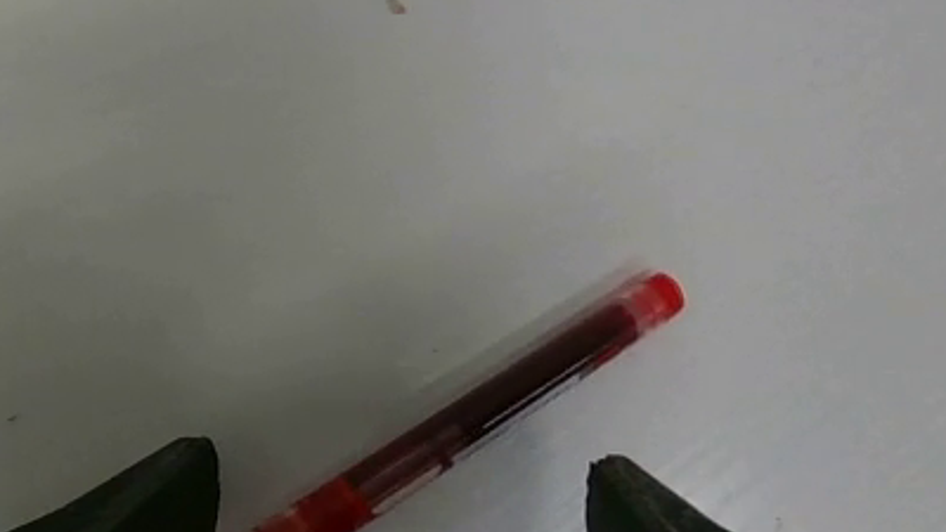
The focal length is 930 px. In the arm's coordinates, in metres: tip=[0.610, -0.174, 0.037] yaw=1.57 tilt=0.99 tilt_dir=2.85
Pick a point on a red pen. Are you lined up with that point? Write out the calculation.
Red pen: pixel (341, 507)
Going straight down, the gripper lands at: (365, 461)
Error right in the image ≈ -0.004 m
Error up in the image ≈ -0.008 m
Image right, in the arm's axes = (cos(yaw), sin(yaw)) = (cos(1.57), sin(1.57)) = (0.001, 1.000)
Image up, in the arm's axes = (-sin(yaw), cos(yaw)) = (-1.000, 0.001)
Move = error right × image right + error up × image up = -0.004 × (0.001, 1.000) + (-0.008) × (-1.000, 0.001) = (0.008, -0.004) m
New position = tip + move = (0.610, -0.174) + (0.008, -0.004) = (0.618, -0.178) m
Distance to move = √(0.008² + (-0.004)²) = 0.009 m
Lined up (within 0.02 m)? 0.009 < 0.02, so yes
